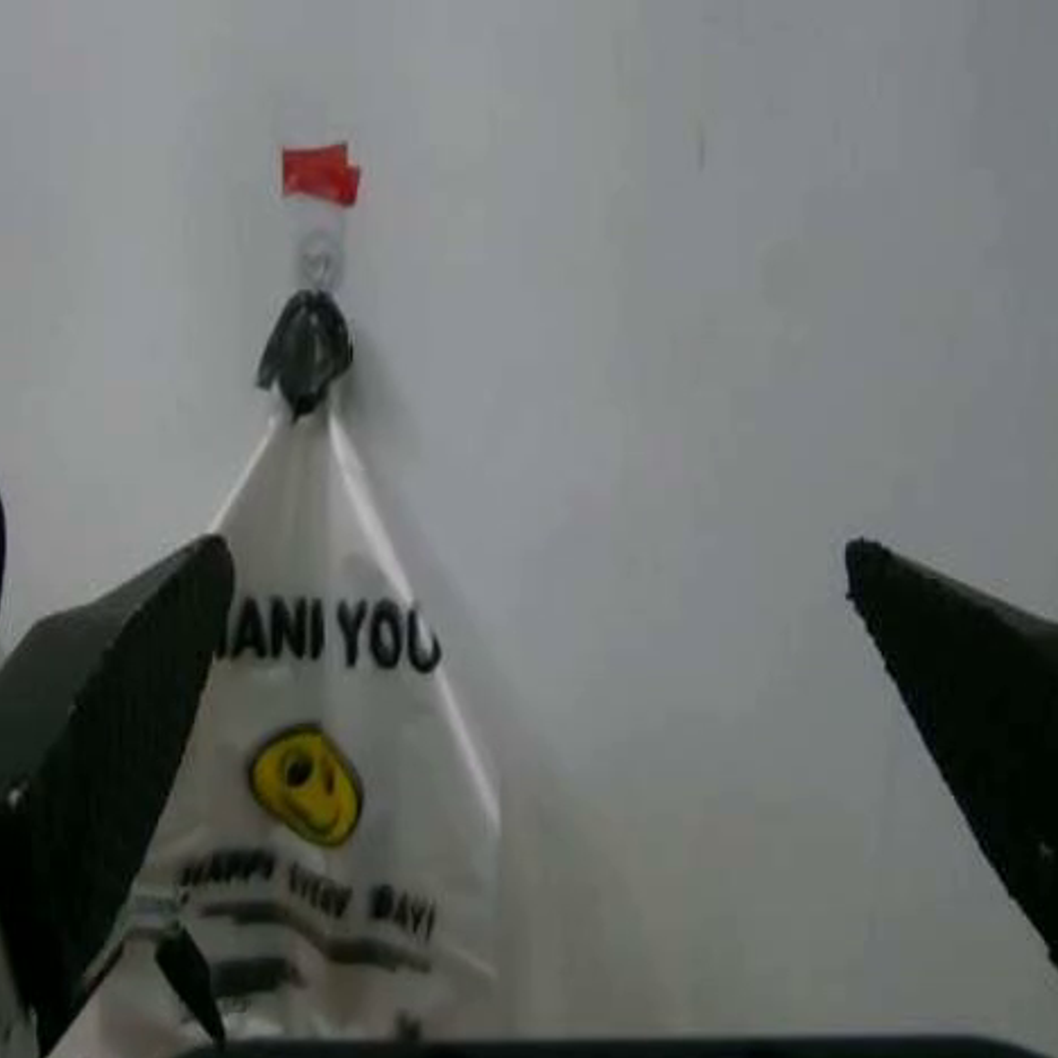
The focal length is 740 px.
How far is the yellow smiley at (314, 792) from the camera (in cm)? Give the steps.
Real span ≈ 8.8 cm
Opposite edges: (267, 740), (351, 832)
Span in the image = √((351 − 267)² + (832 − 740)²) = 125 px
Depth = focal length × real span / span in the image = 740 × 8.8 / 125 = 52.1 cm
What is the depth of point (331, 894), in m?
0.516
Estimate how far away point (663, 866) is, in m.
0.499
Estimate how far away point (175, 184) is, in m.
0.558
